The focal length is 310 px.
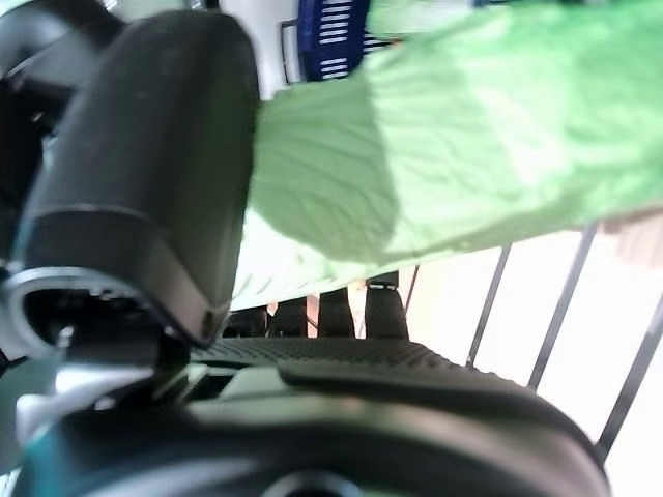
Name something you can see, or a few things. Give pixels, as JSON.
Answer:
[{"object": "leaves", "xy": [445, 145]}]

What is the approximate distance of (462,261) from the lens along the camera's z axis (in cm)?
42.7

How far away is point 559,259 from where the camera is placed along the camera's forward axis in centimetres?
33.3

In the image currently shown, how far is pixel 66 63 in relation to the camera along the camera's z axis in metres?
0.148

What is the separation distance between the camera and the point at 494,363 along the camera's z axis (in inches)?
15.22

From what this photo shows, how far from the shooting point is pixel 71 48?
0.482 feet

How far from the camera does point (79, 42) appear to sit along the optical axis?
0.483 ft
